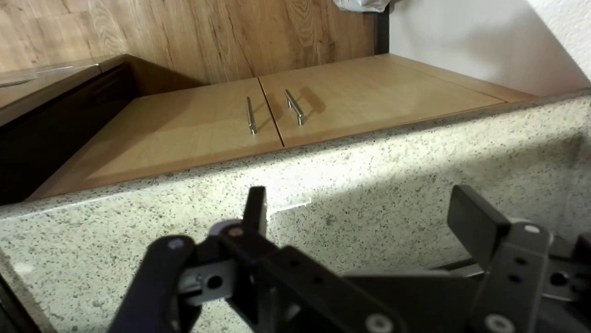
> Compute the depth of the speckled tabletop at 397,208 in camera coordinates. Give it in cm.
About 50.2 cm
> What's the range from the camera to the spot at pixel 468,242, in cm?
About 14.5 cm
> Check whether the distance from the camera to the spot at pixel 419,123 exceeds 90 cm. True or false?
False
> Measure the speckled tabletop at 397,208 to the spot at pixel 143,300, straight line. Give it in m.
About 0.457 m
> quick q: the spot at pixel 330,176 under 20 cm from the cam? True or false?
False
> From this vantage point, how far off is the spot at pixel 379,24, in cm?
About 135.5 cm
